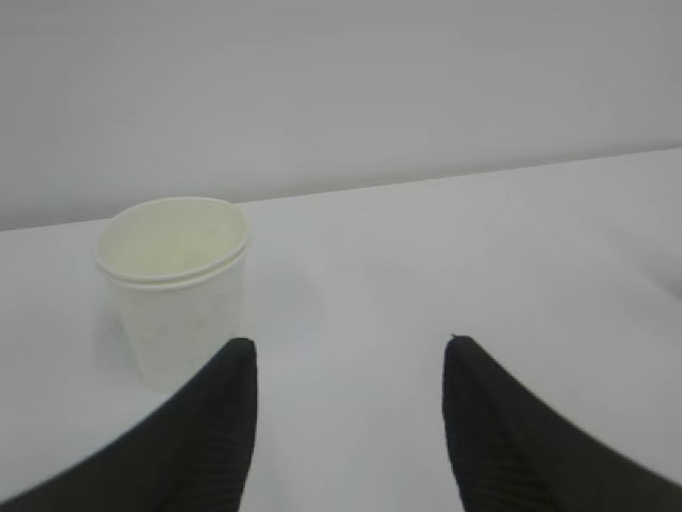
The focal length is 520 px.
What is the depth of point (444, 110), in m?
0.517
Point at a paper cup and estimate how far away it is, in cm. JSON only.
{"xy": [173, 291], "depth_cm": 23.4}
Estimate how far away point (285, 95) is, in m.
0.453
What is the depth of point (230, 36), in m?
0.410
